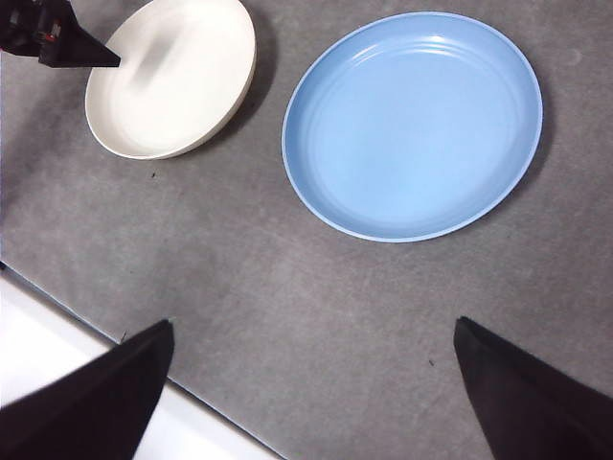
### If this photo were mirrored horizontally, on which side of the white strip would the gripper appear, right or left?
Left

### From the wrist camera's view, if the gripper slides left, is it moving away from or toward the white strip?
Toward

